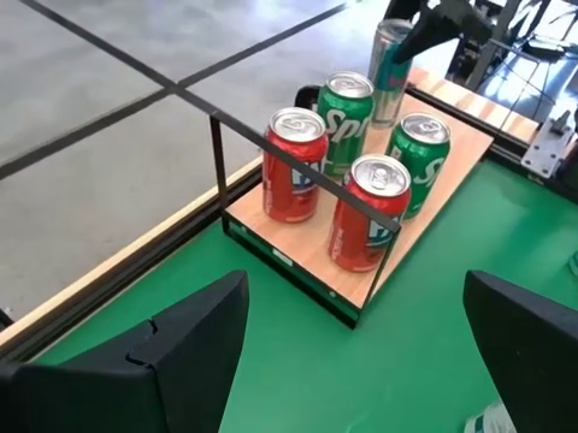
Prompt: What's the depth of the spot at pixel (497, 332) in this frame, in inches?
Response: 3.4 inches

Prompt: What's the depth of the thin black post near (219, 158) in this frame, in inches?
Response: 16.5 inches

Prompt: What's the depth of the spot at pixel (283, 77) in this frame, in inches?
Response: 98.7 inches

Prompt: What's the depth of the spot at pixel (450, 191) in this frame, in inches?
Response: 21.0 inches

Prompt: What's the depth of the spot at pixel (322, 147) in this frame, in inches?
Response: 15.4 inches

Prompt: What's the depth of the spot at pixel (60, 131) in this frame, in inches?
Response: 76.5 inches

